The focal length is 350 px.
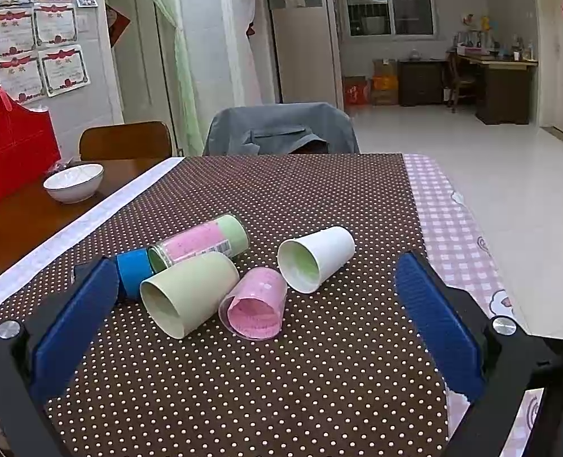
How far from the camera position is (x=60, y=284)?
1.531 ft

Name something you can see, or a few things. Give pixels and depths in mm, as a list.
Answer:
- pink cup [256,302]: 386 mm
- pale green cup [189,293]: 363 mm
- white cup [316,257]: 409 mm

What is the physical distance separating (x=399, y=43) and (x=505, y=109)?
1.90m

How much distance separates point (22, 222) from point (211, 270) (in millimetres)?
582

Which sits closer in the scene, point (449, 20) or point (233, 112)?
point (233, 112)

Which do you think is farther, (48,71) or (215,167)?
(48,71)

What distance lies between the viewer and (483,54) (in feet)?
11.72

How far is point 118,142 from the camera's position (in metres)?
1.16

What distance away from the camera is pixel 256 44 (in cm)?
287.3

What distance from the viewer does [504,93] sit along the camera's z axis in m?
3.18

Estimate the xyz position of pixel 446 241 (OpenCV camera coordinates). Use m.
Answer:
(0.256, 0.030, 0.502)

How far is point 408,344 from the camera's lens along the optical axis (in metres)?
0.35

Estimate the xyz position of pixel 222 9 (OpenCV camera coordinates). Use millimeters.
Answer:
(-407, -1546, 2104)

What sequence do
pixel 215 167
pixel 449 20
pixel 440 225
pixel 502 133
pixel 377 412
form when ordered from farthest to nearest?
pixel 449 20 > pixel 502 133 > pixel 215 167 > pixel 440 225 > pixel 377 412

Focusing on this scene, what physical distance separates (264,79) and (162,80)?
1.17m

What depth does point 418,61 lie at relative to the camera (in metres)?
4.14

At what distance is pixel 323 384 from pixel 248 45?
2.75m

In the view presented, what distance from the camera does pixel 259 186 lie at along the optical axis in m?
0.74
